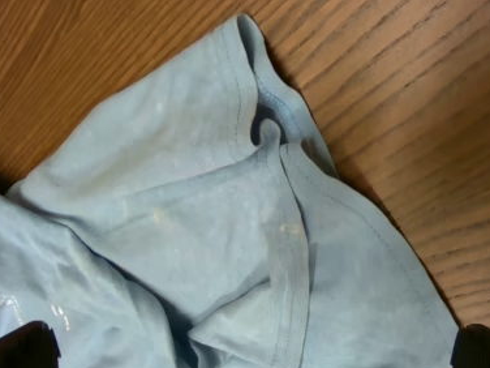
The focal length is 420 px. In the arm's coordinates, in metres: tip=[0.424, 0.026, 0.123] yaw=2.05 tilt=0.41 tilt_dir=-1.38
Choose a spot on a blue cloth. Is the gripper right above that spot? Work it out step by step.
Blue cloth: pixel (227, 285)
Where the gripper would land: (354, 188)
Offset right in the picture ≈ -0.068 m
Offset up in the picture ≈ -0.066 m
Picture right, in the arm's axes = (cos(yaw), sin(yaw)) = (cos(2.05), sin(2.05)) = (-0.461, 0.887)
Picture up, in the arm's axes = (-sin(yaw), cos(yaw)) = (-0.887, -0.461)
Move = offset right × picture right + offset up × picture up = -0.068 × (-0.461, 0.887) + (-0.066) × (-0.887, -0.461) = (0.090, -0.030) m
New position = tip + move = (0.424, 0.026) + (0.090, -0.030) = (0.514, -0.004) m
Length of the move = √(0.090² + (-0.030)²) = 0.095 m
Lined up (within 0.02 m)? 0.095 ≥ 0.02, so no
